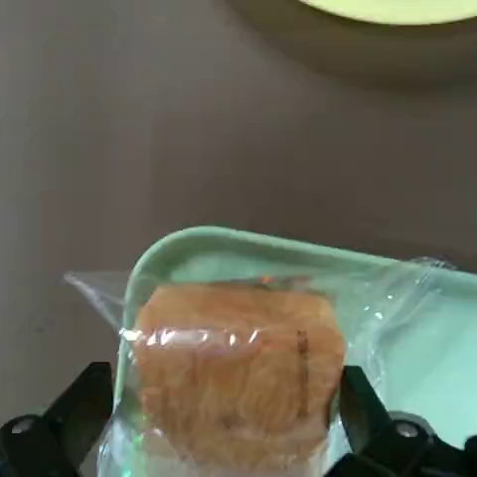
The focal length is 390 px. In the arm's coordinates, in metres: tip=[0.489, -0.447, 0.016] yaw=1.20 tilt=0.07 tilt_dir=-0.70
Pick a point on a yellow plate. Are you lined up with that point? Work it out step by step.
Yellow plate: pixel (412, 17)
Where the gripper would land: (227, 369)
Offset right in the picture ≈ 0.065 m
Offset up in the picture ≈ 0.129 m
Picture right, in the arm's axes = (cos(yaw), sin(yaw)) = (cos(1.20), sin(1.20)) = (0.362, 0.932)
Picture up, in the arm's axes = (-sin(yaw), cos(yaw)) = (-0.932, 0.362)
Move = offset right × picture right + offset up × picture up = 0.065 × (0.362, 0.932) + 0.129 × (-0.932, 0.362) = (-0.097, 0.107) m
New position = tip + move = (0.489, -0.447) + (-0.097, 0.107) = (0.392, -0.340) m
Distance to move = √((-0.097)² + 0.107²) = 0.144 m
Lined up (within 0.02 m)? 0.144 ≥ 0.02, so no
